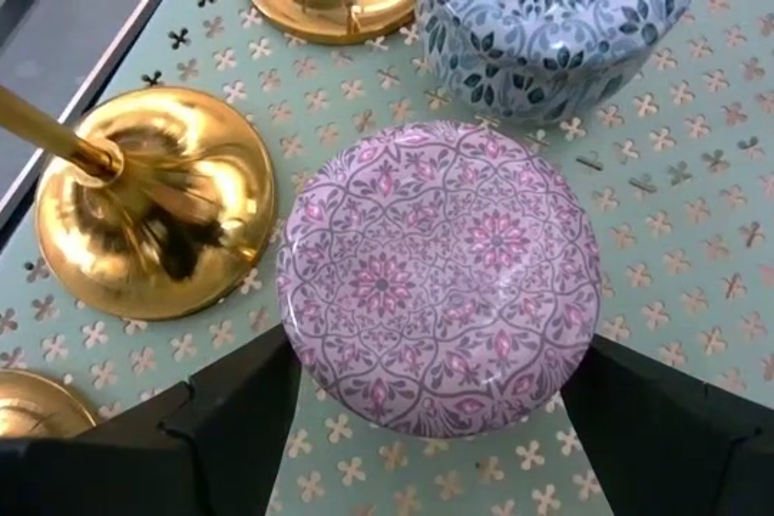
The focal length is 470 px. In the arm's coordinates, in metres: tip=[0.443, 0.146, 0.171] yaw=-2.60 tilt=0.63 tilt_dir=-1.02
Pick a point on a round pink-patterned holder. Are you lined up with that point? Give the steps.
Round pink-patterned holder: pixel (439, 277)
Spot straight below the gripper: (431, 343)
Offset right in the picture ≈ -0.001 m
Offset up in the picture ≈ 0.008 m
Picture right, in the arm's axes = (cos(yaw), sin(yaw)) = (cos(-2.60), sin(-2.60)) = (-0.857, -0.516)
Picture up, in the arm's axes = (-sin(yaw), cos(yaw)) = (0.516, -0.857)
Move = offset right * picture right + offset up * picture up = -0.001 * (-0.857, -0.516) + 0.008 * (0.516, -0.857) = (0.005, -0.006) m
New position = tip + move = (0.443, 0.146) + (0.005, -0.006) = (0.448, 0.140) m
Length of the move = sqrt(0.005^2 + (-0.006)^2) = 0.008 m
Lined up (within 0.02 m)? 0.008 < 0.02, so yes
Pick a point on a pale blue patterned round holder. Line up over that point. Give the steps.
Pale blue patterned round holder: pixel (532, 58)
Spot straight below the gripper: (431, 343)
Offset right in the picture ≈ 0.021 m
Offset up in the picture ≈ 0.056 m
Picture right, in the arm's axes = (cos(yaw), sin(yaw)) = (cos(-2.60), sin(-2.60)) = (-0.857, -0.516)
Picture up, in the arm's axes = (-sin(yaw), cos(yaw)) = (0.516, -0.857)
Move = offset right * picture right + offset up * picture up = 0.021 * (-0.857, -0.516) + 0.056 * (0.516, -0.857) = (0.011, -0.059) m
New position = tip + move = (0.443, 0.146) + (0.011, -0.059) = (0.454, 0.087) m
Length of the move = sqrt(0.011^2 + (-0.059)^2) = 0.060 m
Lined up before moving (within 0.02 m)? 0.060 >= 0.02, so no
